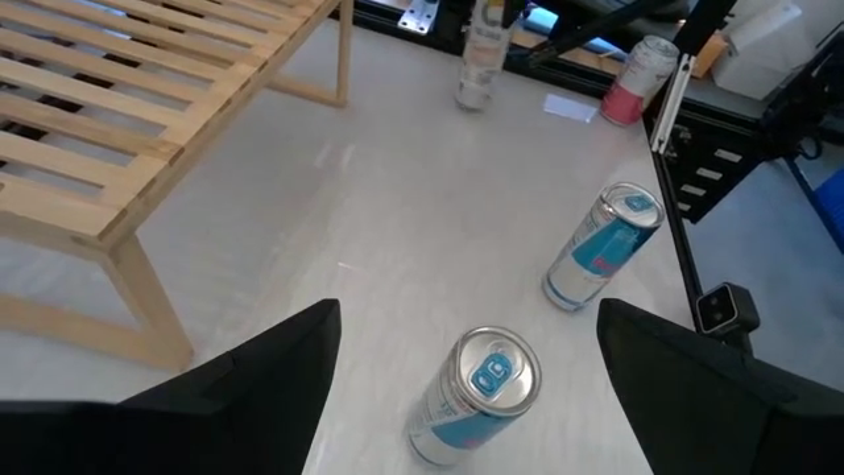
The z-distance from the camera to the white can at (488,40) is 21.2in.
The distance from the camera to the red can at (652,58) comes out to 24.1in.
Taking depth into account, the red can at (652,58) and the white can at (488,40) are 10.2in apart.
The true length of the blue-and-silver can at (625,217), not its pixel size, is 5.3in.
